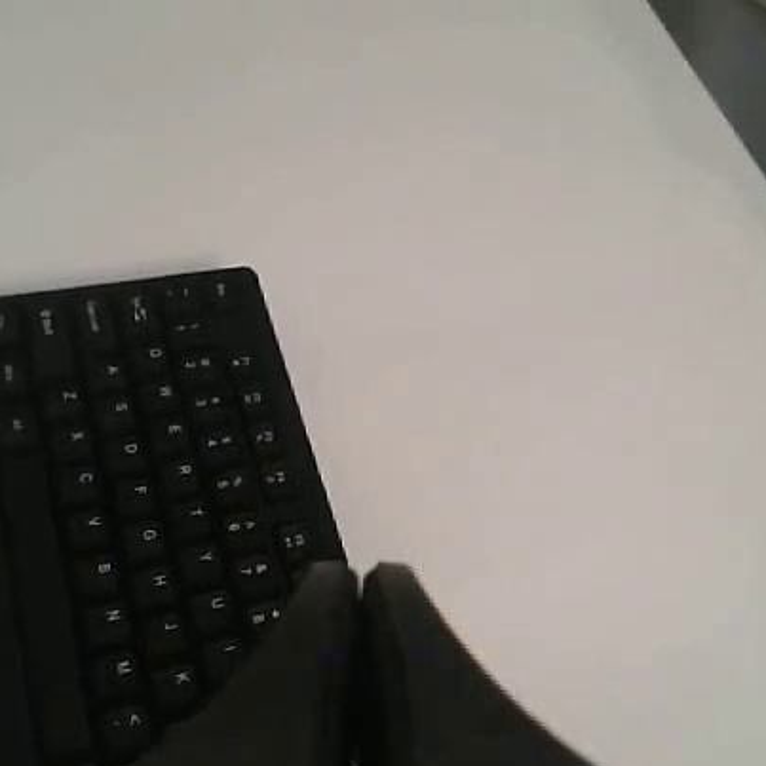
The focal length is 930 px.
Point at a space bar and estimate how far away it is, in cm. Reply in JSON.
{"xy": [46, 616], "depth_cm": 34.1}
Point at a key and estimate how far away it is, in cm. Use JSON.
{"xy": [105, 626], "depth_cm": 34.3}
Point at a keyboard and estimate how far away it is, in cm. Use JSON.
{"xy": [134, 512], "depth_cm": 36.5}
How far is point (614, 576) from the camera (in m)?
0.425
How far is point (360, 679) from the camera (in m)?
0.101
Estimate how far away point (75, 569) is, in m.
0.351
